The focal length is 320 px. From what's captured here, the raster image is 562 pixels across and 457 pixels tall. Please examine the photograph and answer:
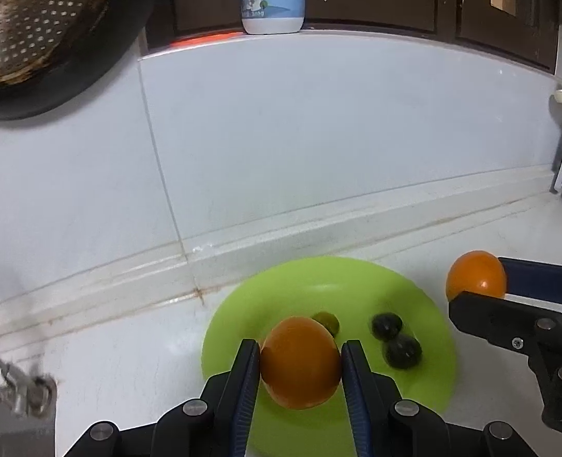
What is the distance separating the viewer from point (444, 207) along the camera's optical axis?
15.94 inches

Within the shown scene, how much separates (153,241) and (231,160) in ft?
0.369

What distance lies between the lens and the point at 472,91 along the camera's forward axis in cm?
33.3

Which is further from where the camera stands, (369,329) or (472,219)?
(472,219)

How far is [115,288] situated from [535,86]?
663mm

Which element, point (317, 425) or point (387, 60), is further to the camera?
point (387, 60)

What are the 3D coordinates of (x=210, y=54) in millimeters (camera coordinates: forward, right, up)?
(232, -60, 146)

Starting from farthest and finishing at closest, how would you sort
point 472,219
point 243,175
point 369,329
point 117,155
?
1. point 472,219
2. point 243,175
3. point 369,329
4. point 117,155

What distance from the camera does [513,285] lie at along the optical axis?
0.407 ft

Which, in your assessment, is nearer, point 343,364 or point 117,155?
point 343,364

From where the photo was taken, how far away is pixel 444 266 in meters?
0.343

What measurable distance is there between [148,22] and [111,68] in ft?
0.268

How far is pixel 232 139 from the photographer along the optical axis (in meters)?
0.280

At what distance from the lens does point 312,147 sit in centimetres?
31.3

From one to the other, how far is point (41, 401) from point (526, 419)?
1.538 feet

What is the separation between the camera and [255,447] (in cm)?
17.9

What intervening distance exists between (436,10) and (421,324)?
1.330 feet

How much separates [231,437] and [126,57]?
26.3 cm

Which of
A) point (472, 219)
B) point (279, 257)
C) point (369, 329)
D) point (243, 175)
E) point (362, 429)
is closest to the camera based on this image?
point (362, 429)

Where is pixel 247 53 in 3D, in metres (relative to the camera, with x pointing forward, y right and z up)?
(0.242, -0.030, 0.150)

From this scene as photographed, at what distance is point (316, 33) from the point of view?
0.851 feet

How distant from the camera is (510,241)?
37.2cm

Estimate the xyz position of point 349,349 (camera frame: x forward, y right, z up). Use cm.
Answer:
(10.8, 2.5, -4.4)
